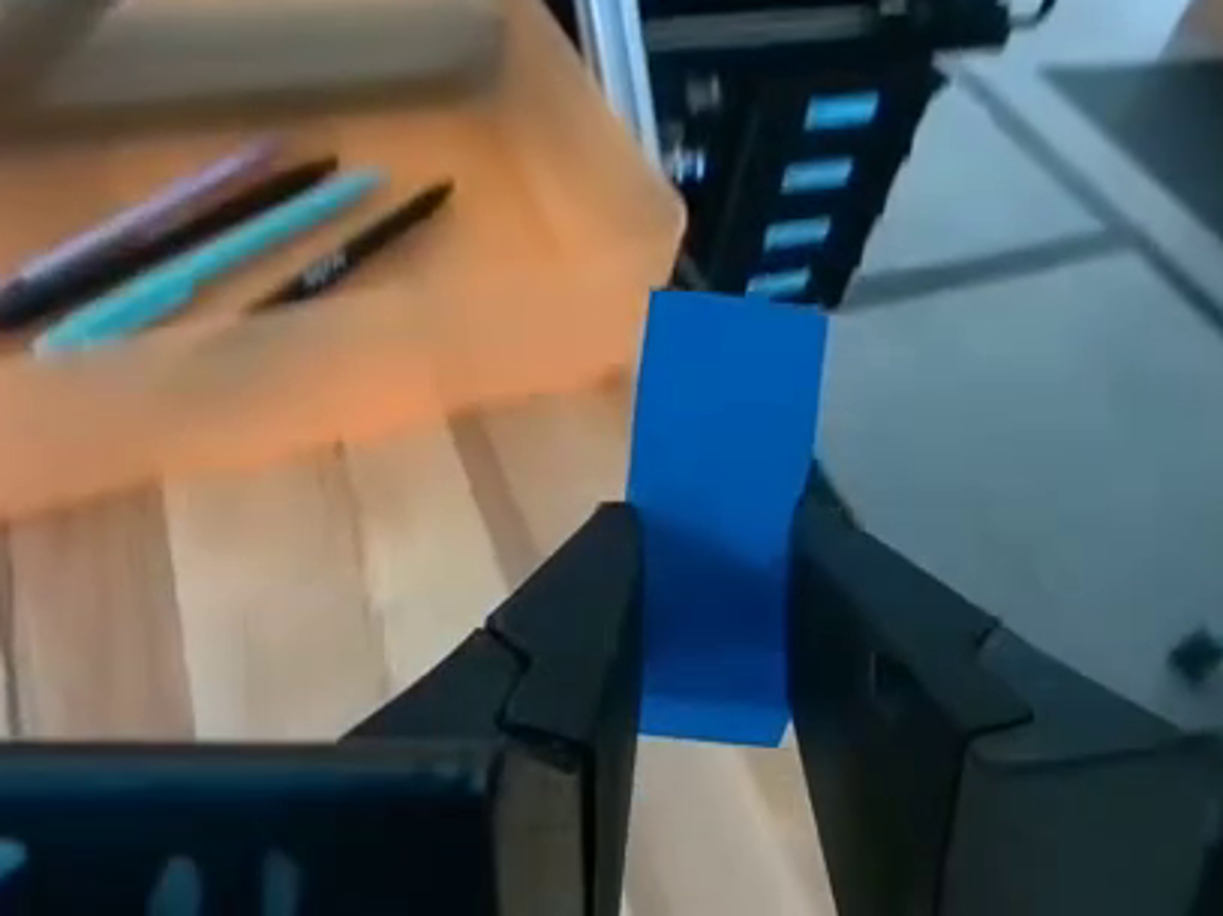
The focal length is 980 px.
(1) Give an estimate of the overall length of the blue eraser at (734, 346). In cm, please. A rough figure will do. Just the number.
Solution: 4
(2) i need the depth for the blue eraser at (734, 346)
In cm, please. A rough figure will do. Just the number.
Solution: 10
